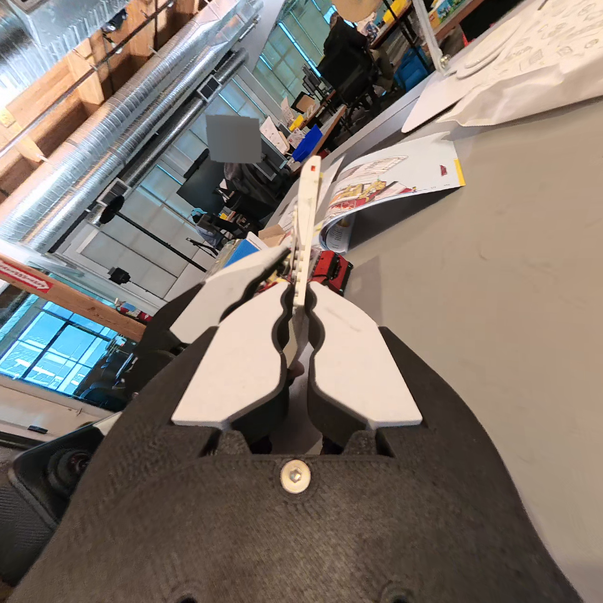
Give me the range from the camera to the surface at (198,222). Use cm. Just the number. 395.8
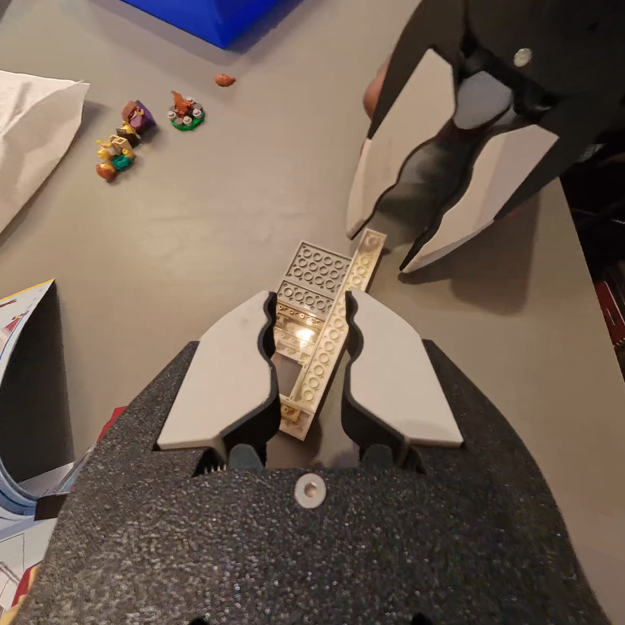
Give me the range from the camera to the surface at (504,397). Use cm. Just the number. 16.1
